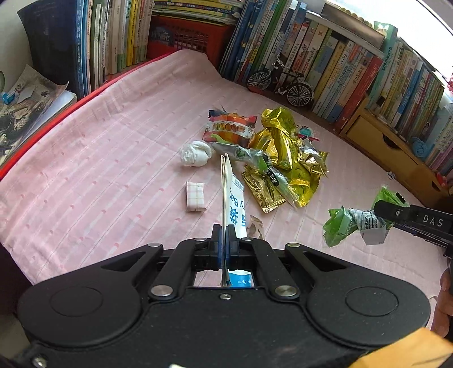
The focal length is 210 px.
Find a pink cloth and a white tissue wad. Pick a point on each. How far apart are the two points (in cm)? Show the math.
Pink cloth: at (99, 170), depth ≈ 27.2 cm
White tissue wad: at (195, 153), depth ≈ 29.7 cm
Gap across the image ≈ 14.5 cm
Depth gap = 29.7 - 27.2 = 2.5 cm
Straight-line distance = sqrt(gap across the image^2 + depth gap^2) = sqrt(14.5^2 + 2.5^2) = 14.7 cm
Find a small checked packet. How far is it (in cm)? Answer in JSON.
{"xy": [194, 197], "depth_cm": 27.2}
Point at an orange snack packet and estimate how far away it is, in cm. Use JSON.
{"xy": [231, 127], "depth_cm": 32.4}
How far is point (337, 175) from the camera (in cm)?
38.3
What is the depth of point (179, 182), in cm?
29.3
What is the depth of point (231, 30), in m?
0.416
